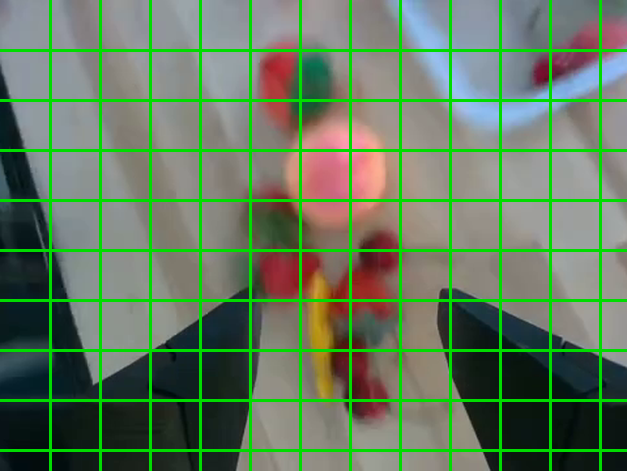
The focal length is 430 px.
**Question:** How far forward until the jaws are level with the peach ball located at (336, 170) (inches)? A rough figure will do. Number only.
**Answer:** 4

